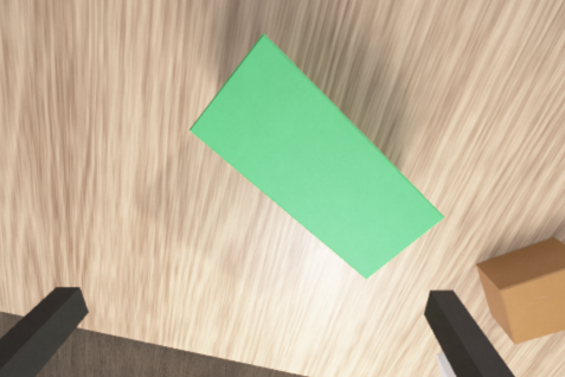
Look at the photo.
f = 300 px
Input: What's the horizontal offset of the block seen at x=539, y=289 from the tool tip in this view? Give it in inches. Digits only. Use signs: + is right.
Output: 7.4
Input: Find the offset of the block seen at x=313, y=161 from the fingertip point, expressed in the gripper frame. Give it in inches. Digits only. Positive means right and down and forward.
Output: 0.8, -0.8, 2.8
Input: fingertips—point x=269, y=209 distance? Give it in inches. Digits only.
Output: 5.8
Input: Quick check: fingertips to the block seen at x=539, y=289, along the approach axis, how far? Give it in inches. Digits only.
Output: 4.0
Input: Determine whether point x=333, y=17 is positioned to the right of the gripper in the frame. Return a boolean.
Output: true
Input: What distance separates point x=333, y=17 from the camera? Give it in inches. Digits only.
Output: 7.2
